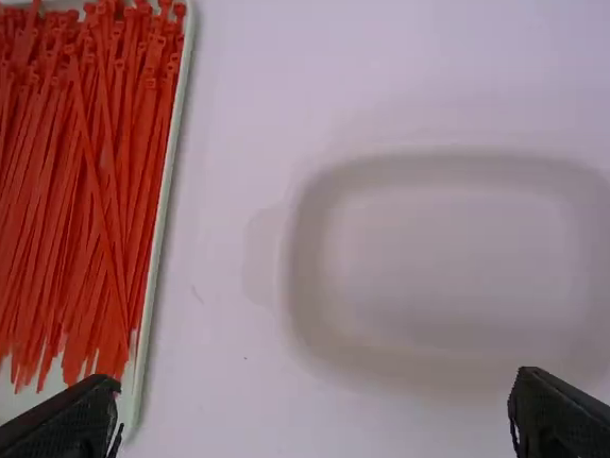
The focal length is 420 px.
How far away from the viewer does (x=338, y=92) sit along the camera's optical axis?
0.30m

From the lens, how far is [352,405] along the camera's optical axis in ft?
0.87

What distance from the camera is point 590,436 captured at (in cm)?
6.8

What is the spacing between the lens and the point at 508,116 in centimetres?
26.6

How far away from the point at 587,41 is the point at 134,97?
1.072ft

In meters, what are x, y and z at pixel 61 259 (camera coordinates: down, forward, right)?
(0.026, 0.346, -0.202)

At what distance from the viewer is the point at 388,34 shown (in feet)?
0.98

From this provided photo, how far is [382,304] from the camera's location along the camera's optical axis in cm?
26.9

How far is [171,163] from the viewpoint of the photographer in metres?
0.33

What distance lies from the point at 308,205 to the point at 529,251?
5.42 inches

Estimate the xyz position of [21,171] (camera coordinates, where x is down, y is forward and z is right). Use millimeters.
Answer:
(-50, 365, -246)

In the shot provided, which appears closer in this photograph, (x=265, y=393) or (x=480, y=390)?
(x=480, y=390)

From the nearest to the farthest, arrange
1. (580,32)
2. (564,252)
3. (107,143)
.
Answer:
(564,252) → (580,32) → (107,143)

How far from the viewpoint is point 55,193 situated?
355mm

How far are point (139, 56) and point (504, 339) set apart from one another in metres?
0.34

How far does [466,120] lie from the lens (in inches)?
10.76

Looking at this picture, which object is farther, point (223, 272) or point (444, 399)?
point (223, 272)

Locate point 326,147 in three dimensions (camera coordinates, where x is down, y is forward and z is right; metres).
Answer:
(-0.058, 0.299, 0.016)

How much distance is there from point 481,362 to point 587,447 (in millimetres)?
191

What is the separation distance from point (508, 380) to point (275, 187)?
7.74 inches

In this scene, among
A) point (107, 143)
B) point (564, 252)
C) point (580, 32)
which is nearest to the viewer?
point (564, 252)

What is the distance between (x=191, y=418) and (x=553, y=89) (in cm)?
33.0

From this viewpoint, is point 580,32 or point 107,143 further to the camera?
point 107,143
